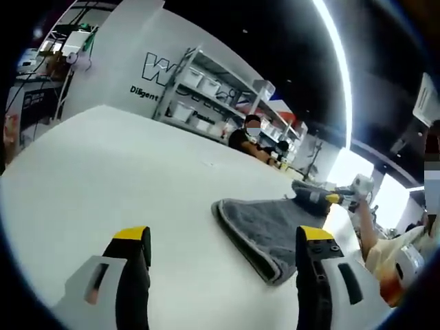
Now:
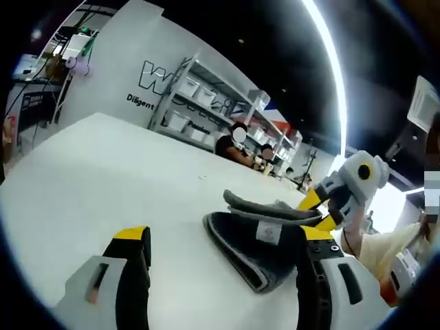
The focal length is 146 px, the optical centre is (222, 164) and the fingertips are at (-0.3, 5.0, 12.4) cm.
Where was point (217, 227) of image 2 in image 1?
[227, 214]
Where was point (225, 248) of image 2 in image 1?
[235, 236]
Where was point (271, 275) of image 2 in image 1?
[283, 264]
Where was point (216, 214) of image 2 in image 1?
[227, 200]
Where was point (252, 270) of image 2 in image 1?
[264, 260]
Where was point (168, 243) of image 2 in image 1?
[174, 232]
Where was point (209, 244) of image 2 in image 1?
[218, 232]
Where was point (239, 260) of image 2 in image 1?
[250, 250]
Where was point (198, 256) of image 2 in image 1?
[207, 245]
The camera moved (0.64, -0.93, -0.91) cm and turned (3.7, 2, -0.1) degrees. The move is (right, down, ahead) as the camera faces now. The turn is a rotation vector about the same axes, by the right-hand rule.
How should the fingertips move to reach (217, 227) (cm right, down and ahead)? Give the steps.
Same point in image 1: (227, 214)
Lens distortion: small
With the camera's turn undone = (227, 214) rotated by (-3.7, -2, 0.1) degrees = (222, 225)
Shift in x = 222 - 217 = 5 px, too small to triangulate
Estimated depth ≈ 20.4 cm
Right of the camera ≈ -0.7 cm
Down from the camera ≈ 9.4 cm
From the fingertips = (right, down, depth) - fingertips = (-0.7, 9.4, 20.4) - (-0.3, 5.0, 12.4) = (-0.4, 4.4, 8.0) cm
Between the fingers? no
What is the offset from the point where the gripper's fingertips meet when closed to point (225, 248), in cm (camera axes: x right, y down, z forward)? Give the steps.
Same point in image 1: (235, 236)
Lens distortion: too large to triangulate
Estimated depth ≈ 17.9 cm
Right of the camera ≈ 0.4 cm
Down from the camera ≈ 11.6 cm
From the fingertips = (right, down, depth) - fingertips = (0.4, 11.6, 17.9) - (-0.3, 5.0, 12.4) = (0.7, 6.6, 5.5) cm
Between the fingers? no
